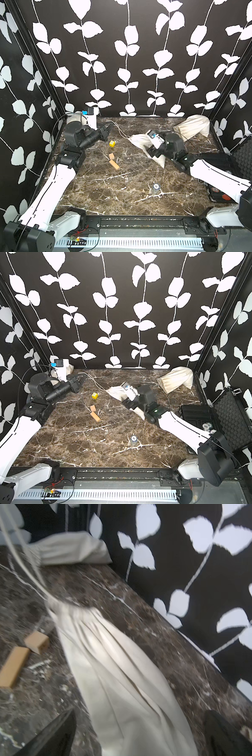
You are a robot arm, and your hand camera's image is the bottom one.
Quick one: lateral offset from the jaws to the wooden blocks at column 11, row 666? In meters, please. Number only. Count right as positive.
-0.235
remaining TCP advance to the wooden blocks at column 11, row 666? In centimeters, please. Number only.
14.6
